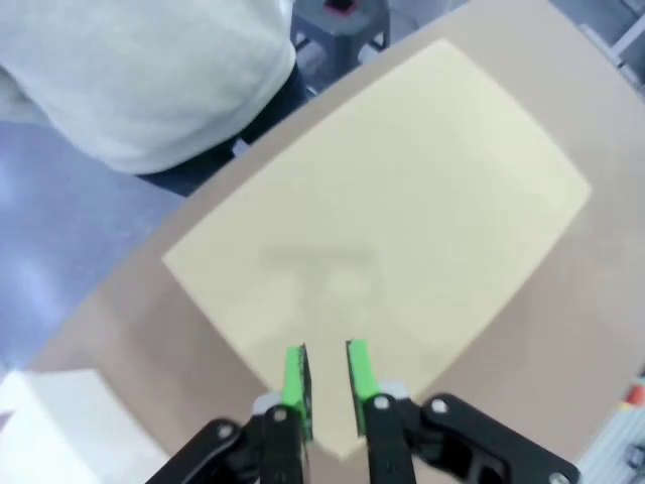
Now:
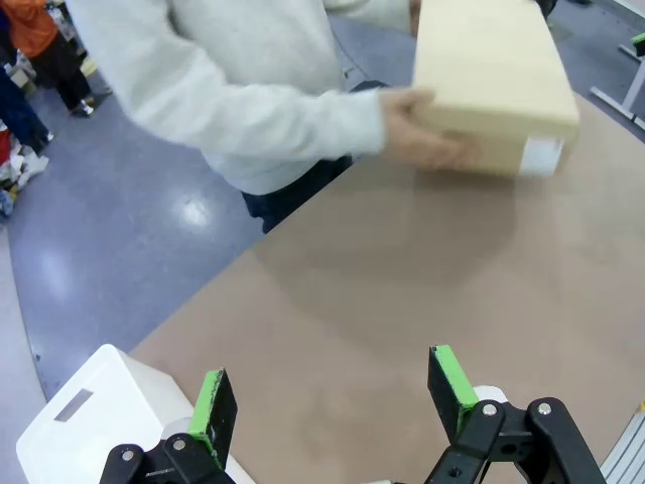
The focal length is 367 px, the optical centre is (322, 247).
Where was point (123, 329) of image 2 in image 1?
[59, 248]
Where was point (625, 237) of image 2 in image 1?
[629, 233]
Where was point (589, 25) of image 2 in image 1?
out of view
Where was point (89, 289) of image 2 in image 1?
[23, 206]
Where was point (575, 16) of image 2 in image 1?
out of view
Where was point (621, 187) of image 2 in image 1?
[633, 170]
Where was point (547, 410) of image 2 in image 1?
on the gripper
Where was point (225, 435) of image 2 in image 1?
on the gripper
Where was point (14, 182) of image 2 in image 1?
out of view
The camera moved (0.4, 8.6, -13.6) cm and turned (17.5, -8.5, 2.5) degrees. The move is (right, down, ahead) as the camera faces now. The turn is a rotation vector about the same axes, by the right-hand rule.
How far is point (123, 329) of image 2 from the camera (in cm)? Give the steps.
Same point in image 1: (59, 248)
Lens distortion: too large to triangulate
Depth by eye ≈ 162.7 cm
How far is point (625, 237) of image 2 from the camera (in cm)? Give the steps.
Same point in image 1: (629, 233)
Lens distortion: too large to triangulate
Depth by eye ≈ 45.9 cm
